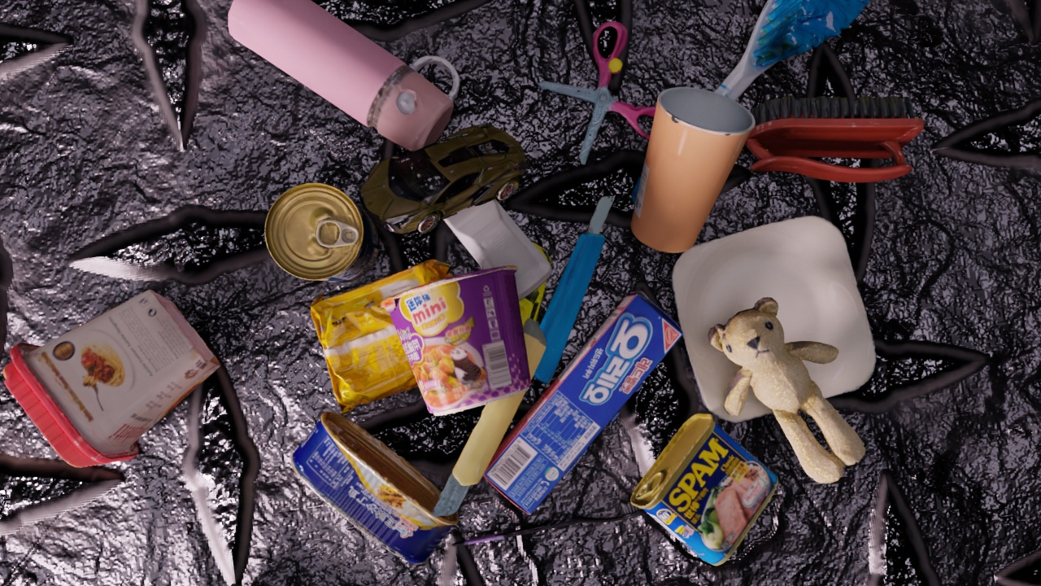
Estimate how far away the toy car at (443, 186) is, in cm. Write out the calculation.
Opposite edges: (368, 211), (524, 151)
Actual size ≈ 14.2 cm
Size in the image = sqrt((524 - 368)^2 + (211 - 151)^2) = 167 px
Focal length ≈ 750 px
Depth = focal length * actual size / size in the image = 750 * 14.2 / 167 = 63.8 cm
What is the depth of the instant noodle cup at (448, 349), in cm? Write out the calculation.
Opposite edges: (383, 308), (514, 273)
Actual size ≈ 10.8 cm
Size in the image = sqrt((514 - 383)^2 + (308 - 273)^2) = 136 px
Depth = focal length * actual size / size in the image = 750 * 10.8 / 136 = 59.6 cm
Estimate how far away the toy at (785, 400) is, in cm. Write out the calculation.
Opposite edges: (709, 330), (865, 451)
Actual size ≈ 16.4 cm
Size in the image = sqrt((865 - 709)^2 + (451 - 330)^2) = 197 px
Depth = focal length * actual size / size in the image = 750 * 16.4 / 197 = 62.4 cm
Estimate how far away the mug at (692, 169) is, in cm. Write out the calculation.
Opposite edges: (714, 92), (639, 241)
Actual size ≈ 13.9 cm
Size in the image = sqrt((714 - 639)^2 + (241 - 92)^2) = 167 px
Depth = focal length * actual size / size in the image = 750 * 13.9 / 167 = 62.4 cm
